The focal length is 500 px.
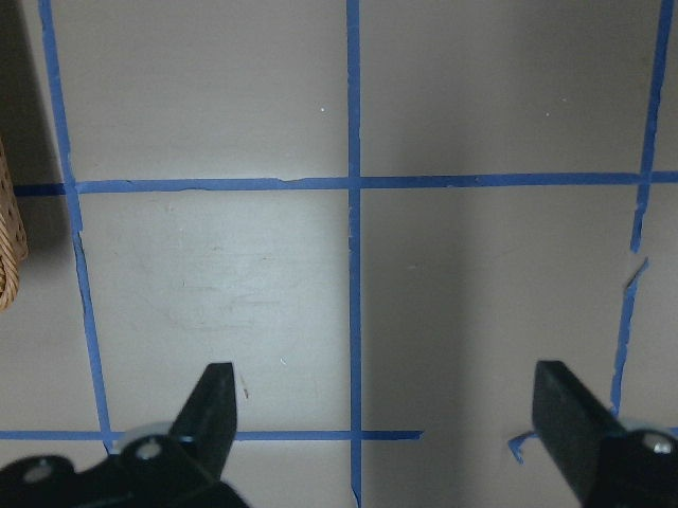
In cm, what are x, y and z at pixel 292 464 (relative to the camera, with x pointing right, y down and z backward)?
(-5.4, 20.8, -48.5)

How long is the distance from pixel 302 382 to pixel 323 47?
294mm

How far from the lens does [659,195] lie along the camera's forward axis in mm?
414

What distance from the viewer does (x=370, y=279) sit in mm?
438

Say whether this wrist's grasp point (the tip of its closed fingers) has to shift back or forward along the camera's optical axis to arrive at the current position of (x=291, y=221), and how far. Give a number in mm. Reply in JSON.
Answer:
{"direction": "forward", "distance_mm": 267}

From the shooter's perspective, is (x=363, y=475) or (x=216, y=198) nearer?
(x=216, y=198)

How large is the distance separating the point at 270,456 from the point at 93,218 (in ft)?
0.907

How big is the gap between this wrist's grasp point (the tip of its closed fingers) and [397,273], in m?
0.279

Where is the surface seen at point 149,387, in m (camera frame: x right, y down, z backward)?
(-0.187, 0.128, -0.468)

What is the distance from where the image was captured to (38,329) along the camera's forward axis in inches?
17.90

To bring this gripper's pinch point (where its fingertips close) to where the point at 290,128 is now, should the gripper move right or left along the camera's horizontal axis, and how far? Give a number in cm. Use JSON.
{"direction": "left", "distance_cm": 5.8}

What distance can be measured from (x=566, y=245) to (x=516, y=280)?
52mm

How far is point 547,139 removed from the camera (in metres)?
0.405

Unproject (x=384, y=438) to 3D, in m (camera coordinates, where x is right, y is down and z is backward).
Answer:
(0.035, 0.179, -0.476)

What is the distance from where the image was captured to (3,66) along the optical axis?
0.398 m

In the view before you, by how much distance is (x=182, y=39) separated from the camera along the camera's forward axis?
391 millimetres

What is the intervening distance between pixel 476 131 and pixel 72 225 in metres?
0.353

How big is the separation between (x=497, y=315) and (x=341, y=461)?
20.7cm

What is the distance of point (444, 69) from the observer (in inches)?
15.48

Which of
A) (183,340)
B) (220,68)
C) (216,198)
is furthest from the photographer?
(183,340)

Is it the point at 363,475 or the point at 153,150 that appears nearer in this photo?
the point at 153,150

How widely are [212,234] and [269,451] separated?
220 millimetres

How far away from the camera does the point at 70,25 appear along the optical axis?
38.9 centimetres

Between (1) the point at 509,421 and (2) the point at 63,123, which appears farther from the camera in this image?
(1) the point at 509,421

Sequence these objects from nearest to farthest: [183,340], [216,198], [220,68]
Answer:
[220,68], [216,198], [183,340]

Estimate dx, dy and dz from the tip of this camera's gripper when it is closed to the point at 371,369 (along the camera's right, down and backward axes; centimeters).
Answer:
(1.1, 7.0, -30.0)

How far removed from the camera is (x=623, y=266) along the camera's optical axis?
1.411 feet
